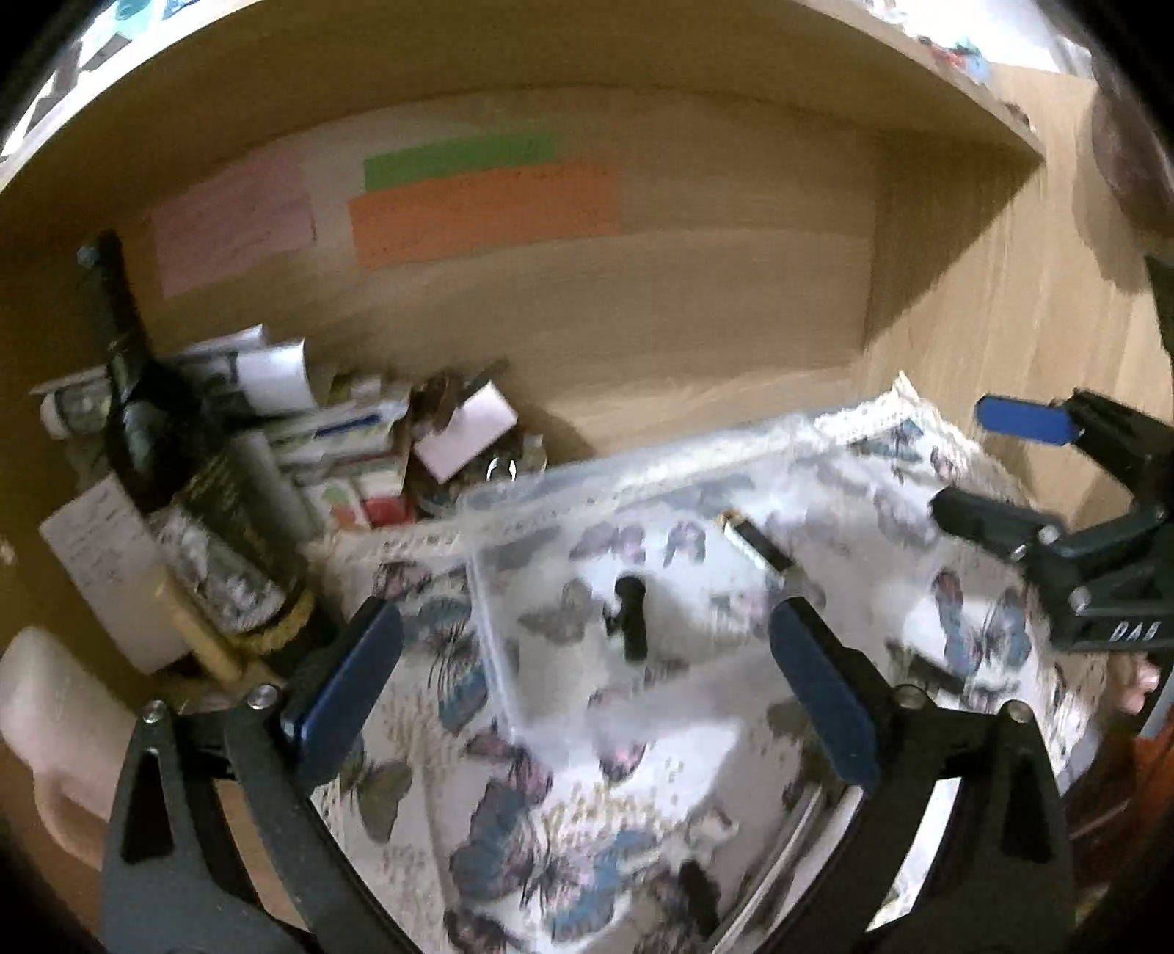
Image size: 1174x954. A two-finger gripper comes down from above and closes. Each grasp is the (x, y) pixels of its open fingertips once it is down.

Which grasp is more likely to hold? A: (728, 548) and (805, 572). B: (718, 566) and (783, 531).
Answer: B

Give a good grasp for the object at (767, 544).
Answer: [[725, 572], [789, 536]]

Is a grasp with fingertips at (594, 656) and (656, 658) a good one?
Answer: No

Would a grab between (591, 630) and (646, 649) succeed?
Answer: No

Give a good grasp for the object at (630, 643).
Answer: [[590, 612], [663, 614]]

